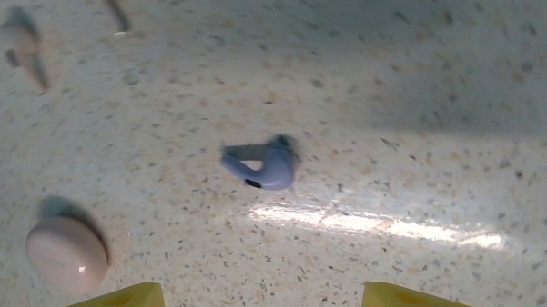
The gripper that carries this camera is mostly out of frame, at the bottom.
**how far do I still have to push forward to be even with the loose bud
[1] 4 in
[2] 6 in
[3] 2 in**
3

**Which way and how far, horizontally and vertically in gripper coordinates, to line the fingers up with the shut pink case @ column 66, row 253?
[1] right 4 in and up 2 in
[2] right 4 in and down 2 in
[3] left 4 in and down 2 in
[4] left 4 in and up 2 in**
3

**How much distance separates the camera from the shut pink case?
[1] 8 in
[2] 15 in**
1

